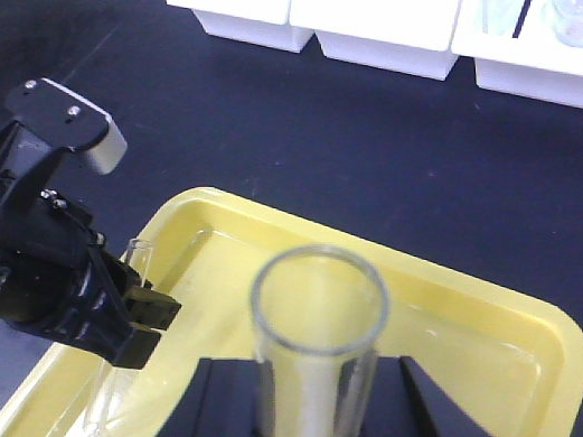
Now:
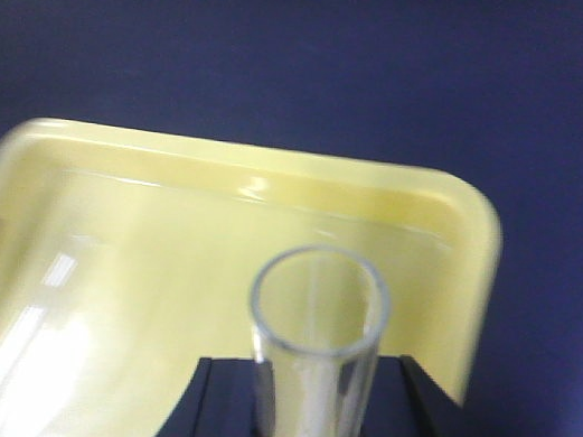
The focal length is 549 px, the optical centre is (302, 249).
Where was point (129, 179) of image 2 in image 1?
[265, 250]
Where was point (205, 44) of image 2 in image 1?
[348, 156]
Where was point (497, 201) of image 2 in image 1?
out of view
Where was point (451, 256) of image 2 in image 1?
[545, 375]
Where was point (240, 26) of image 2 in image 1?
[380, 148]
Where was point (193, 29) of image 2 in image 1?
[339, 143]
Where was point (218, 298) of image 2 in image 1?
hidden
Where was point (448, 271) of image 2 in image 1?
[541, 388]
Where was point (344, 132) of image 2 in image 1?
[458, 252]
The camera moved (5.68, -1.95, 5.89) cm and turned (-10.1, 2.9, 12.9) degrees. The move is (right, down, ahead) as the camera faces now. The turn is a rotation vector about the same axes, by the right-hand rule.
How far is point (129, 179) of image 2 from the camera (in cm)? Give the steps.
Same point in image 1: (265, 250)
Lens distortion: small
Without the rotation = (265, 250) rotated by (10.1, -2.9, -12.9) degrees = (227, 164)
Shift in x = 227 − 129 = 98 px
Pixels from centre = 227 − 302 = -75 px
Depth = (focal length × move right − pixels from centre × move ahead) ÷ shift = (549 × 5.68 − (-75) × 5.89) ÷ 98 = (3118.32 − (-441.75)) ÷ 98 = 3560.07 ÷ 98 = 36.3 cm
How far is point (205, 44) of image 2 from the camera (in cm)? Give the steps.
Same point in image 1: (348, 156)
Lens distortion: small
Without the rotation = (348, 156) rotated by (10.1, -2.9, -12.9) degrees = (288, 48)
Shift in x = 288 − 205 = 83 px
Pixels from centre = 288 − 302 = -14 px
Depth = (focal length × move right − pixels from centre × move ahead) ÷ shift = (549 × 5.68 − (-14) × 5.89) ÷ 83 = (3118.32 − (-82.46)) ÷ 83 = 3200.78 ÷ 83 = 38.6 cm
